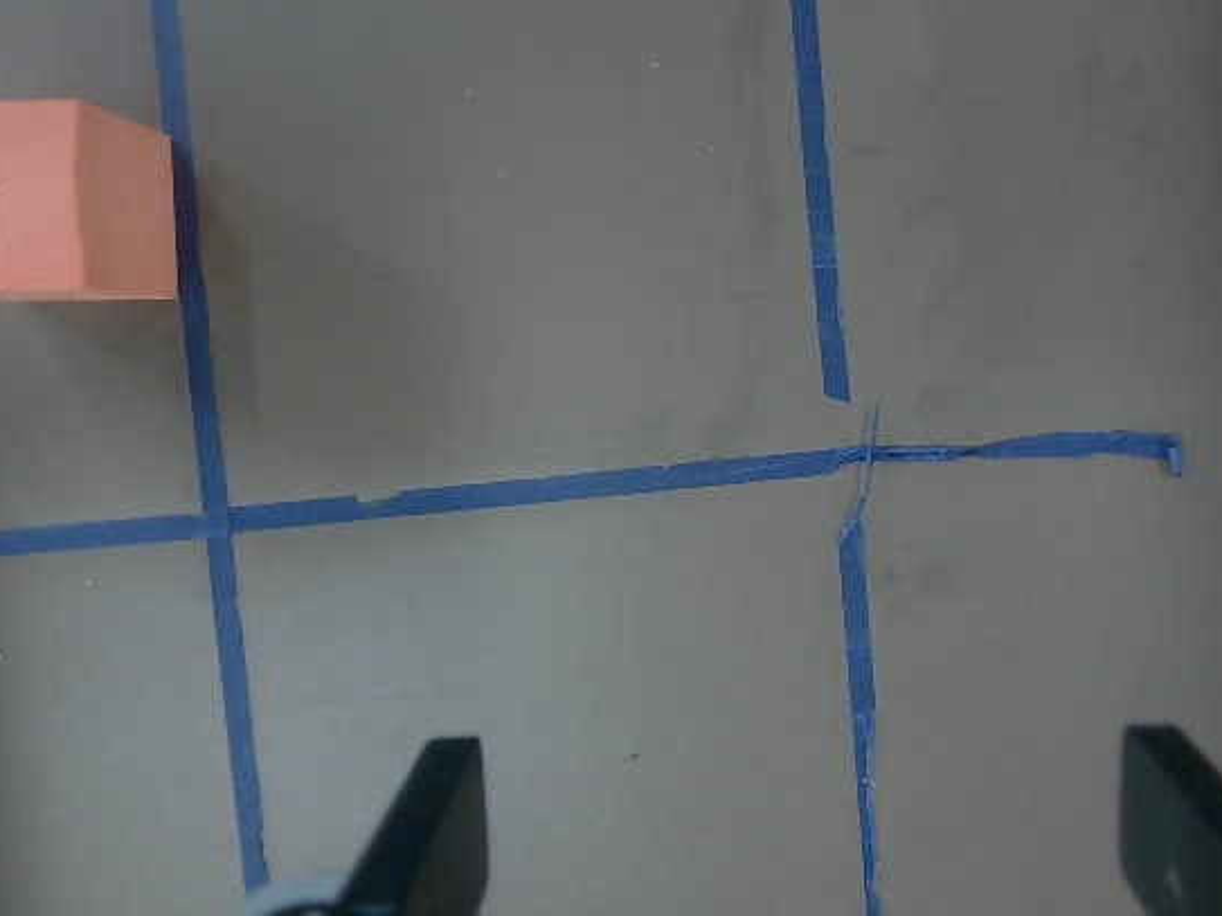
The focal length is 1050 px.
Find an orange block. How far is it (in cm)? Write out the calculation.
Pixel: (79, 174)
Edges: (85, 104), (85, 298)
Size in pixels = 298 - 104 = 194 px
Real size ≈ 6.4 cm
Depth = focal length * real size / size in pixels = 1050 * 6.4 / 194 = 34.6 cm
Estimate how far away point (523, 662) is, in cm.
41.2
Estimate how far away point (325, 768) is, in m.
0.41
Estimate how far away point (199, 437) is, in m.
0.40
